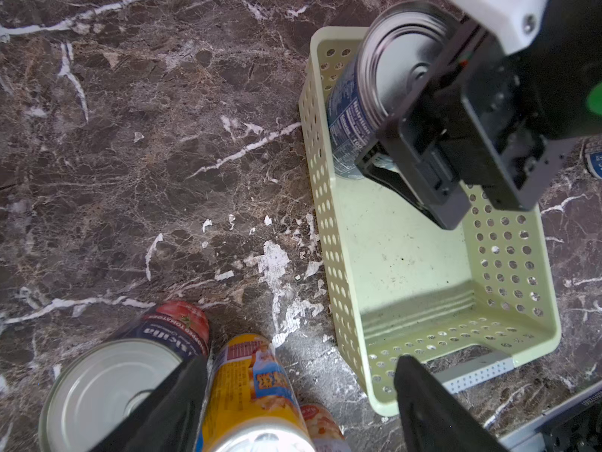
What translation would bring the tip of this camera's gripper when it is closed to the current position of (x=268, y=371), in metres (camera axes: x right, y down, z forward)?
(-0.022, 0.043, 0.078)

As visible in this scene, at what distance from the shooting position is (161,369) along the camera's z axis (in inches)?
5.62

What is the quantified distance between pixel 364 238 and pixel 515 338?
169mm

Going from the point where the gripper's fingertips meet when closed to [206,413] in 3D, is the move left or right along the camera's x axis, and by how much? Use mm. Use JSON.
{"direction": "left", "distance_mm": 58}

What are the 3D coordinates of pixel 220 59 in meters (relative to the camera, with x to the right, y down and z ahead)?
(-0.086, -0.165, 0.268)

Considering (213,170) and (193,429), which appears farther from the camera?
(213,170)

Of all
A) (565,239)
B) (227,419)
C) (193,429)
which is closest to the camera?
(193,429)

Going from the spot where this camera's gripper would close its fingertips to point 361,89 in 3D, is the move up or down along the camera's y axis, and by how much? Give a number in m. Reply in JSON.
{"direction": "up", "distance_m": 0.136}

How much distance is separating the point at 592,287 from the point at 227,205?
533mm

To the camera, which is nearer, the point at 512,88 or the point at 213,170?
the point at 512,88

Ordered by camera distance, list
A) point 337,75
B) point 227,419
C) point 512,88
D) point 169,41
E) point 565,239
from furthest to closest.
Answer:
point 565,239 > point 169,41 > point 337,75 > point 227,419 > point 512,88

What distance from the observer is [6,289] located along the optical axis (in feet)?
0.696

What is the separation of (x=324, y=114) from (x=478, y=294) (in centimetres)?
27.8

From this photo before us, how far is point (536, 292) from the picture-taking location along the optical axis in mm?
248

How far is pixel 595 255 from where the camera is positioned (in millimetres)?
382

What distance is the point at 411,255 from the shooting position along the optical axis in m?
0.303

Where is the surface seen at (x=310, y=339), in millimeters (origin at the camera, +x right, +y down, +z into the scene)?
(10, 113, 270)

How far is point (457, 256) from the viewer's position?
1.042 ft

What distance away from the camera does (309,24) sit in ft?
0.967

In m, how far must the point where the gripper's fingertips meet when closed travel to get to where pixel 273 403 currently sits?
0.063

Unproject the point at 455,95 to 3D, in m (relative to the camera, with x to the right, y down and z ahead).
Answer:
(0.063, -0.050, 0.103)

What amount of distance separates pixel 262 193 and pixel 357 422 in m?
0.255

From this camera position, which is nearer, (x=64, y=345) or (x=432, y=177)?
(x=432, y=177)

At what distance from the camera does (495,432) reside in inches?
12.54

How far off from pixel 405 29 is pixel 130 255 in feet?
0.931

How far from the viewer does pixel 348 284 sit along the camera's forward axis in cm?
19.9

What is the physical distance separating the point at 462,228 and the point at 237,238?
0.907 feet
